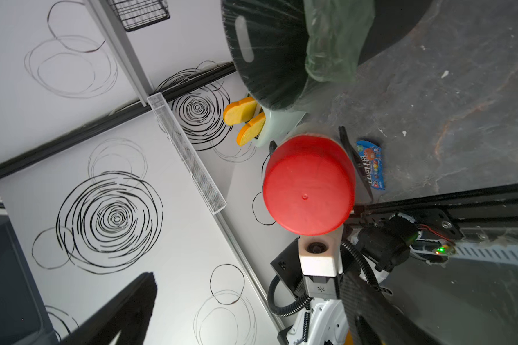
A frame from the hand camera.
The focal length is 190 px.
Input: The gripper needs to line up with the red lid; what side-to-side move does that take in inches? Tell me briefly.
Output: Estimate: 1.5 inches right.
Input: Vertical misalignment, gripper frame, to the red lid: how much and which way in inches? Tell me briefly.
Output: Nudge it 0.9 inches up.
Input: Measured only along the gripper's pointing direction, how far away from the fingertips is the red lid in inches? Tell me briefly.
Output: About 2.0 inches, forward only.
